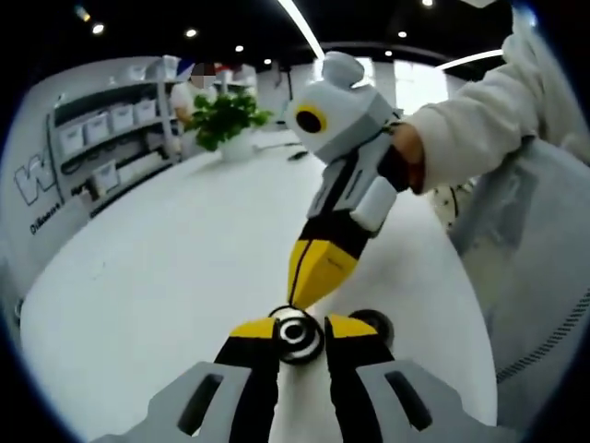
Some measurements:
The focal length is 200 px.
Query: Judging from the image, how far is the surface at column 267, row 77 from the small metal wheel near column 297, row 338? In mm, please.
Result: About 5640 mm.
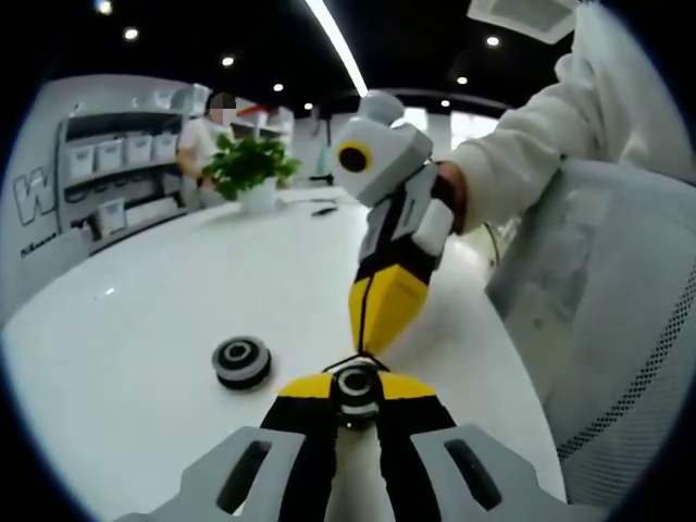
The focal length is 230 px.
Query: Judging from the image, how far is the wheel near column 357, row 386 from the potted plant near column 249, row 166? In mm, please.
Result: About 764 mm.
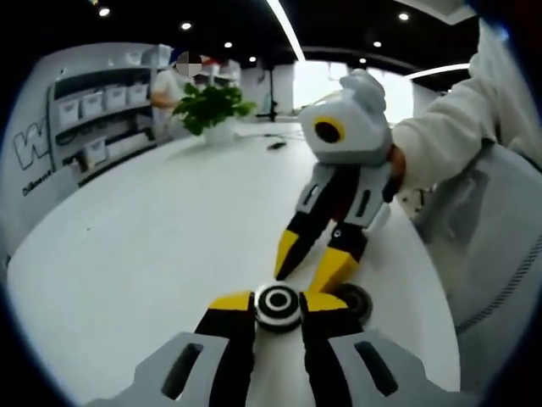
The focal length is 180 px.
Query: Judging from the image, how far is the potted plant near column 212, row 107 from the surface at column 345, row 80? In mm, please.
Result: About 650 mm.
